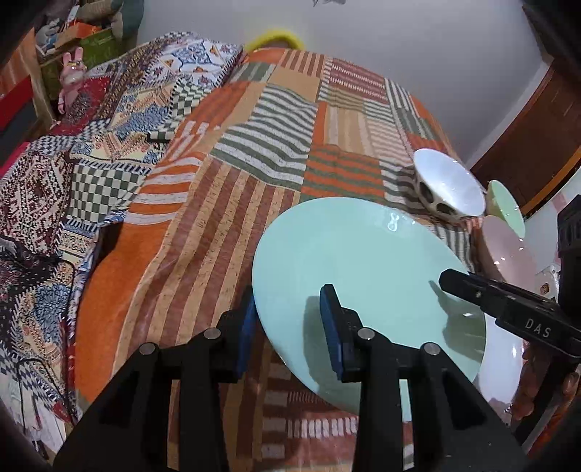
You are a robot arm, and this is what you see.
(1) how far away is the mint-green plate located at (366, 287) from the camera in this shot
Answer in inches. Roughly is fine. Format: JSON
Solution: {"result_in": 5}
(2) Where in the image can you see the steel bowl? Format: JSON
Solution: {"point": null}
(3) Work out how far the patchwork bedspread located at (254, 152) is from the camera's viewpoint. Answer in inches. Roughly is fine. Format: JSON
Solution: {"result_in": 11}
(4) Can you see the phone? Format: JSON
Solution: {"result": false}
